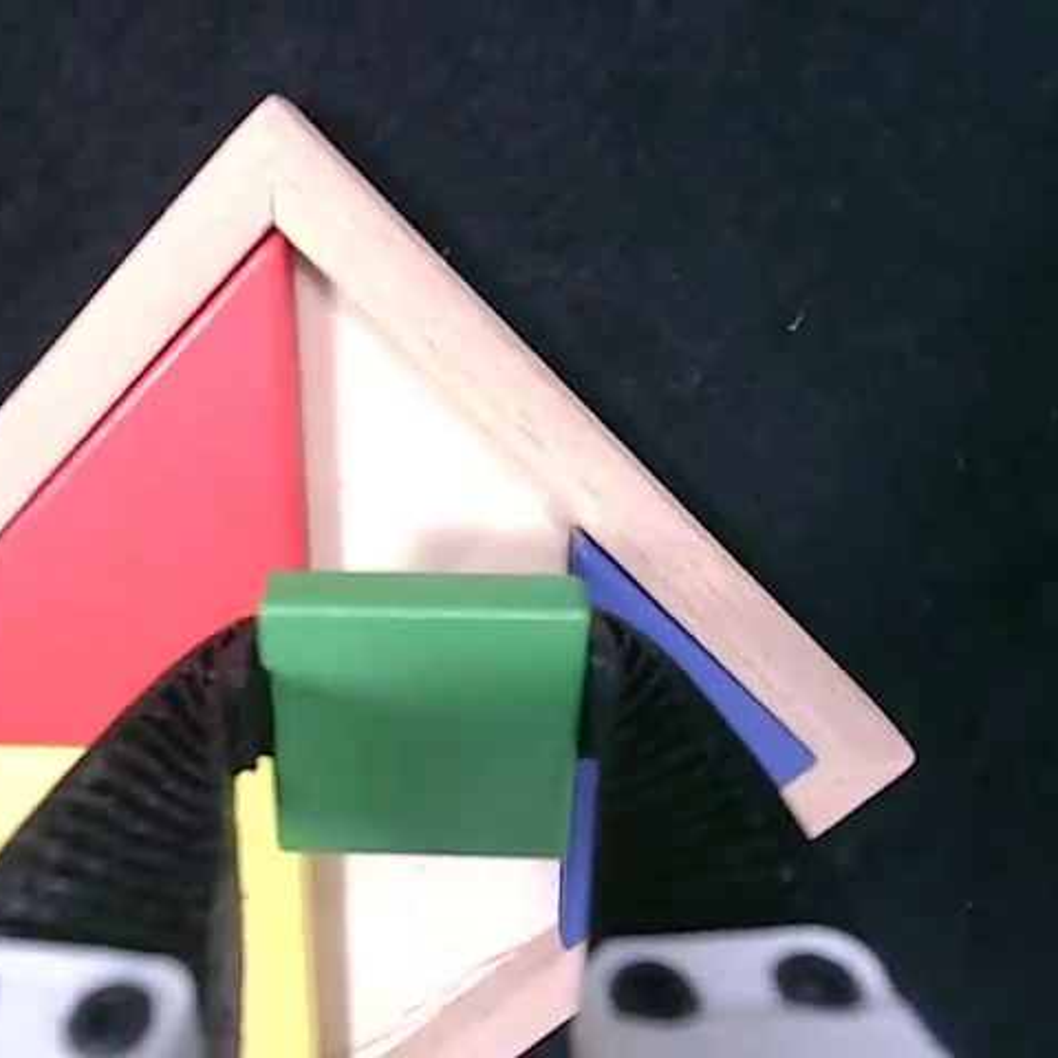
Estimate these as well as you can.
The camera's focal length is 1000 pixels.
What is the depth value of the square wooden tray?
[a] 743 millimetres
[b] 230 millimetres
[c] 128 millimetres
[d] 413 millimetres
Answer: c
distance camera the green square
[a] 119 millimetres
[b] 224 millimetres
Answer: a
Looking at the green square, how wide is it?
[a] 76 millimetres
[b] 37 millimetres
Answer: b
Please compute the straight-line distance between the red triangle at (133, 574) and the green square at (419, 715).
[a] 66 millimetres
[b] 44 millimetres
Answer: b
